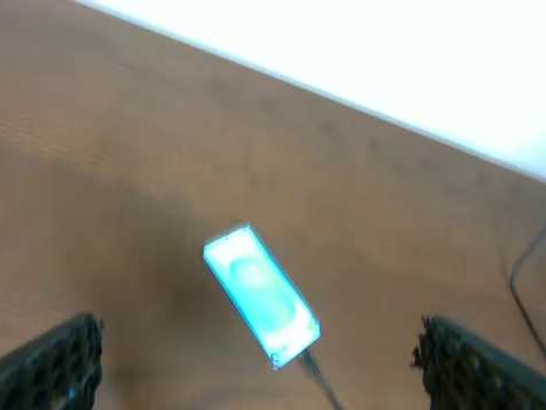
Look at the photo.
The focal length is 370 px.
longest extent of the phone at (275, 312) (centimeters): 15
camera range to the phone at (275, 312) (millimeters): 390
